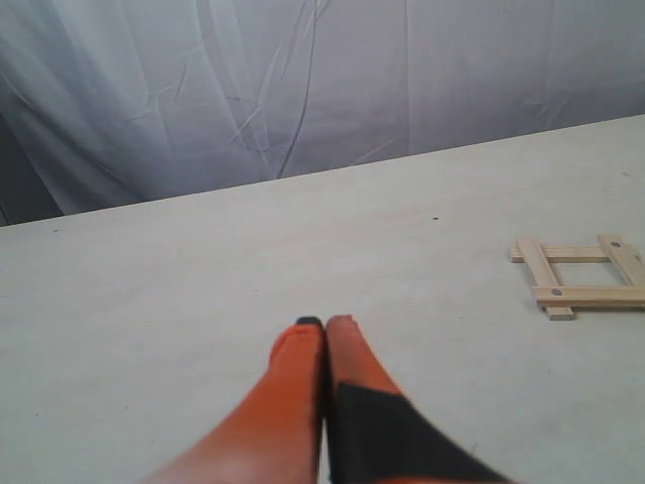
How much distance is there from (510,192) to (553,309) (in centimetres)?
23.8

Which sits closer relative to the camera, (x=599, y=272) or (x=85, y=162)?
(x=599, y=272)

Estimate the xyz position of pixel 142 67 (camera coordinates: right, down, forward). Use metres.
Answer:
(-0.260, -0.223, 0.729)

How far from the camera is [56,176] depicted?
88.2cm

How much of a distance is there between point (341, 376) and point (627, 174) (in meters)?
0.662

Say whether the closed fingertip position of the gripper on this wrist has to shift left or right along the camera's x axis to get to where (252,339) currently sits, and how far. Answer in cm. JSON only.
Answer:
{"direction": "left", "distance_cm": 5.8}

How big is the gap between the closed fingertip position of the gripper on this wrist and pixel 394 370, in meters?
0.262

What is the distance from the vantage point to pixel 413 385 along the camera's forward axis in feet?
1.148

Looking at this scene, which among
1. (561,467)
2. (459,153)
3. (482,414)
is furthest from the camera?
(459,153)

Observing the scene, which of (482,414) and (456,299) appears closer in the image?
(482,414)

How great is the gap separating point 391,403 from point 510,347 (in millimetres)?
332

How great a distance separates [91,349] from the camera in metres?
0.415

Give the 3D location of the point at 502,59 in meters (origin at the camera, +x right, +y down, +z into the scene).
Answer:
(0.306, -0.269, 0.842)

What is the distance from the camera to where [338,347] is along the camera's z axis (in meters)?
0.099

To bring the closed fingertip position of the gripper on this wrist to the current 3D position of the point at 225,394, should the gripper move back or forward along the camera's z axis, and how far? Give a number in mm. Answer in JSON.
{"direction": "forward", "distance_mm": 238}

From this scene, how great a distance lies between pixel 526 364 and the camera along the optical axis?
0.360 metres

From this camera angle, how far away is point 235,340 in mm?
408

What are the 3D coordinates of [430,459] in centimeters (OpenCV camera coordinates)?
(1.4, 3.1, 6.4)

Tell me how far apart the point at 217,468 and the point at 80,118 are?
840 millimetres

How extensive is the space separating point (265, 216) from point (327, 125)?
28.8cm

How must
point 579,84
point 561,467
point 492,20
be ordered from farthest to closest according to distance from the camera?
point 579,84, point 492,20, point 561,467

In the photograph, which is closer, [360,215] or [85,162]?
[360,215]

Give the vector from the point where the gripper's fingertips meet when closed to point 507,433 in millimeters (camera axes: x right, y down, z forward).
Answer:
(115, 101, 193)

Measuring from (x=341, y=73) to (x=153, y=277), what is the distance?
18.10 inches

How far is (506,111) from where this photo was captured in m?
0.894

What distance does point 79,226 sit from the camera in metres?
0.622

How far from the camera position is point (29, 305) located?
48.0 cm
